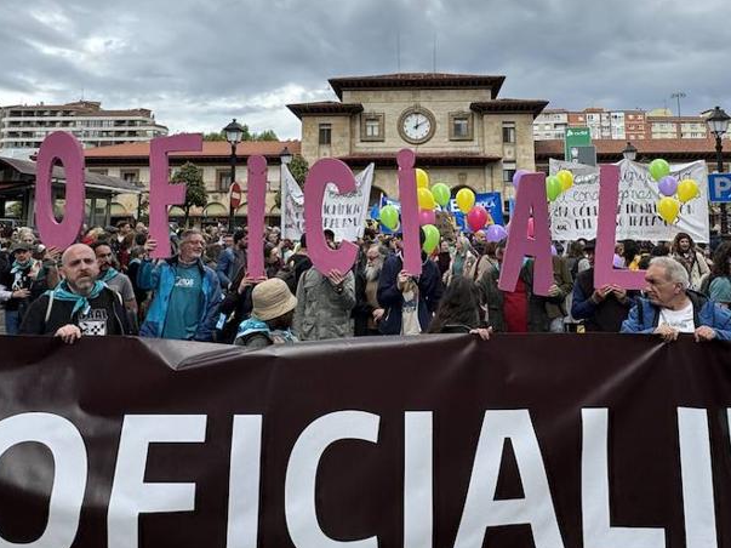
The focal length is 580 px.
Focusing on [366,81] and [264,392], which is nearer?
[264,392]

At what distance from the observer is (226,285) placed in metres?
8.58

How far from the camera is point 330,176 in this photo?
602cm

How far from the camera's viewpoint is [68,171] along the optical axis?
4.96 m

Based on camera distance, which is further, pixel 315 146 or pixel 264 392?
pixel 315 146

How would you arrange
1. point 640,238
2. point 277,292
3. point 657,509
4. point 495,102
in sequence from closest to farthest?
point 657,509 < point 277,292 < point 640,238 < point 495,102

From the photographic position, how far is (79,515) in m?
2.97

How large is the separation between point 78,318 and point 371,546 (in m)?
2.64

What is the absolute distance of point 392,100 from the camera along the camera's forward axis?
4416cm

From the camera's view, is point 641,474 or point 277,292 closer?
point 641,474

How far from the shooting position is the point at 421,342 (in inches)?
118

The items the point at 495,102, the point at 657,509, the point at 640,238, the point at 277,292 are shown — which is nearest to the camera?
the point at 657,509

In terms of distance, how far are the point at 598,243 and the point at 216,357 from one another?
2948mm

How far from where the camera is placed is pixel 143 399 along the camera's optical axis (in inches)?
119

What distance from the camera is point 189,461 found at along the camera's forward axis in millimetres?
2984

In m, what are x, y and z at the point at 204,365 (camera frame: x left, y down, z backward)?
(0.76, 0.42, -3.03)

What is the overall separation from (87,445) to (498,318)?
4.37 m

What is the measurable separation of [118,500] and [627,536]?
2401mm

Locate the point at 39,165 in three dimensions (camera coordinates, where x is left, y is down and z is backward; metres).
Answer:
(3.00, -1.07, -5.82)

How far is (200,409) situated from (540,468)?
1665 mm

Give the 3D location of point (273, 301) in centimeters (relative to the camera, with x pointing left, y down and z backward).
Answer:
(59, 16, -413)

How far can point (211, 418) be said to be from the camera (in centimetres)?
299

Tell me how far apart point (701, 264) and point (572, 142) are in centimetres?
2811
